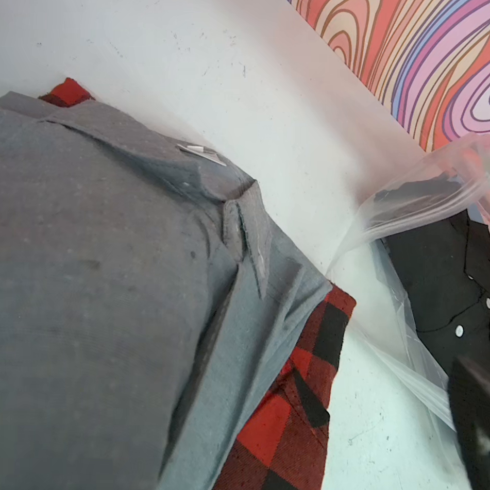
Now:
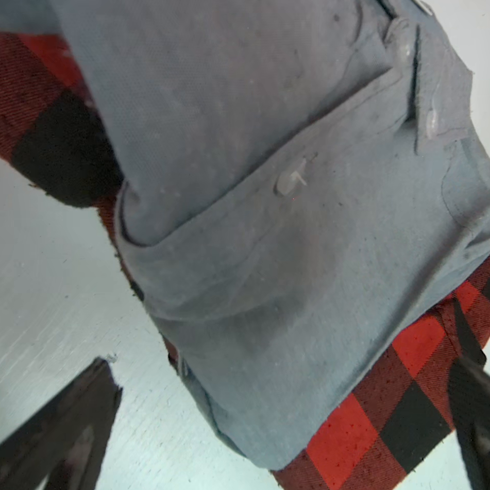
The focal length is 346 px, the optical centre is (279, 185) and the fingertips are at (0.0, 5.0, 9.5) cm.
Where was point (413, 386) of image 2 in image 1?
[270, 476]
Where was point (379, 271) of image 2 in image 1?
[215, 379]
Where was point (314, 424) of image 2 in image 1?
out of view
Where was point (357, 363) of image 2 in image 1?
[208, 474]
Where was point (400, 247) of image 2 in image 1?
[229, 347]
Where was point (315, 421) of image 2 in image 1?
out of view
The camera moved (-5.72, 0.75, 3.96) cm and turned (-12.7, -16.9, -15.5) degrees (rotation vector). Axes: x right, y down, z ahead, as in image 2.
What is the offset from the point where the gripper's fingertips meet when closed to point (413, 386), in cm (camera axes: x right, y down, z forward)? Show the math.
Same point in image 1: (270, 476)
Lens distortion: small
With the camera's turn undone = (270, 476) rotated by (12.7, 16.9, 15.5) degrees = (308, 368)
Parallax in x = 308 - 413 = -105 px
Pixels from centre = 308 - 279 = 29 px
Depth = (focal length * move right - pixels from centre * move ahead) / parallax = (346 * (-5.72) - 29 * 3.96) / (-105) = (-1979.12 - 114.84) / (-105) = -2093.96 / (-105) = 19.9 cm
Right of the camera ≈ 7.7 cm
Down from the camera ≈ 10.8 cm
From the fingertips = (right, down, depth) - fingertips = (7.7, 10.8, 19.9) - (0.0, 5.0, 9.5) = (7.7, 5.8, 10.4) cm
If I closed now, would that point be between the fingertips? no
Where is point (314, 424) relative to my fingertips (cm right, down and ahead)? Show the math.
Same point in image 1: out of view, so can't triangulate
Estimated depth ≈ 15.9 cm
Right of the camera ≈ 1.6 cm
Down from the camera ≈ 10.3 cm
From the fingertips = (right, down, depth) - fingertips = (1.6, 10.3, 15.9) - (0.0, 5.0, 9.5) = (1.6, 5.3, 6.4) cm
If I closed now, would that point be between the fingertips? no
